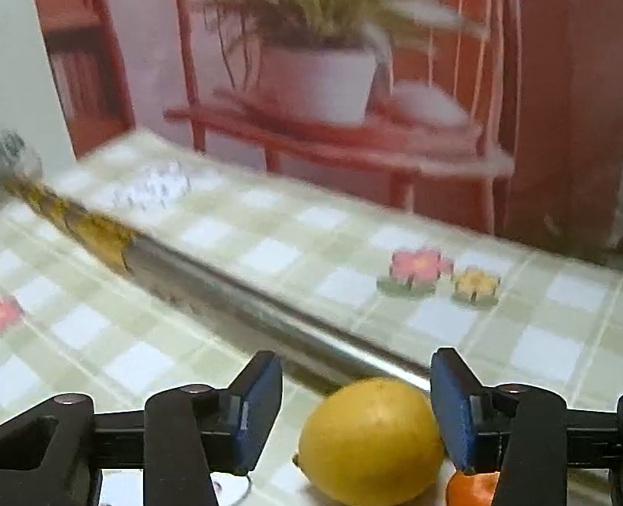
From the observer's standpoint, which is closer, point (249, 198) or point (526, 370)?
point (526, 370)

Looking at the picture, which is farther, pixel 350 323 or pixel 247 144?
pixel 247 144

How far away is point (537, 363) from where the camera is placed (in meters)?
0.301

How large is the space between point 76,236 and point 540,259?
0.360m

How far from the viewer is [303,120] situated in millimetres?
667

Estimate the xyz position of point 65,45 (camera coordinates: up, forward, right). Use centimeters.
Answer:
(32.0, 81.4, -39.4)

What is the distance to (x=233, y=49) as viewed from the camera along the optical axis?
0.660 meters

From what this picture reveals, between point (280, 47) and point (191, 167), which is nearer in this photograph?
point (191, 167)

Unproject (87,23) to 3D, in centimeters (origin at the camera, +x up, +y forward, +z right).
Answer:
(33.2, 76.2, -33.6)

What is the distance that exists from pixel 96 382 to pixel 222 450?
26.6 centimetres

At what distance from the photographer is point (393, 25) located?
539 mm

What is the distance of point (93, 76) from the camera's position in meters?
0.818

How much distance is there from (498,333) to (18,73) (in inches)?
51.51

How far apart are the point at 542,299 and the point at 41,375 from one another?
32.4 centimetres

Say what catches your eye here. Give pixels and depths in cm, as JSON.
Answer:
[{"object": "small orange", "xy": [472, 495], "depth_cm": 21.3}, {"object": "lemon", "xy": [372, 441], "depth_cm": 22.3}]

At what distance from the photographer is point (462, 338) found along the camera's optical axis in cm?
32.6

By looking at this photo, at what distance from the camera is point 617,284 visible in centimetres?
34.2

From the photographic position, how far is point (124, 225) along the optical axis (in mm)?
418
